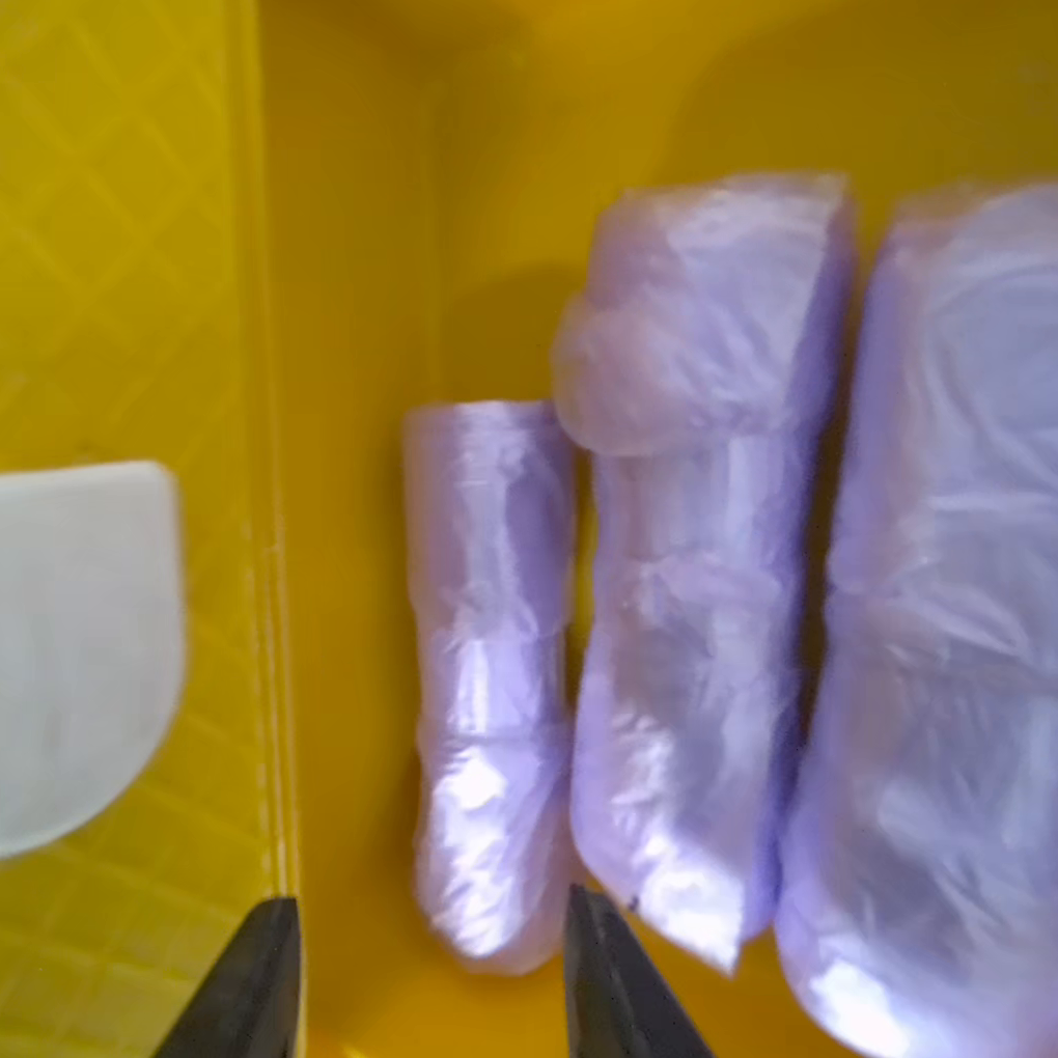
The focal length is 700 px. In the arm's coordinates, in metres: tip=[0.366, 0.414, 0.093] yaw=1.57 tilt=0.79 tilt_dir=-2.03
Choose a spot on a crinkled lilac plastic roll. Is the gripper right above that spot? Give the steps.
Crinkled lilac plastic roll: pixel (1024, 562)
Going straight down, the gripper lands at: (573, 830)
Gap right in the image ≈ 0.056 m
Gap up in the image ≈ 0.051 m
Image right, in the arm's axes = (cos(yaw), sin(yaw)) = (cos(1.57), sin(1.57)) = (0.001, 1.000)
Image up, in the arm's axes = (-sin(yaw), cos(yaw)) = (-1.000, 0.001)
Move = gap right * image right + gap up * image up = 0.056 * (0.001, 1.000) + 0.051 * (-1.000, 0.001) = (-0.051, 0.056) m
Target = tip + move = (0.366, 0.414) + (-0.051, 0.056) = (0.315, 0.470) m
Length of the move = sqrt((-0.051)^2 + 0.056^2) = 0.076 m
Lined up (within 0.02 m)? 0.076 >= 0.02, so no
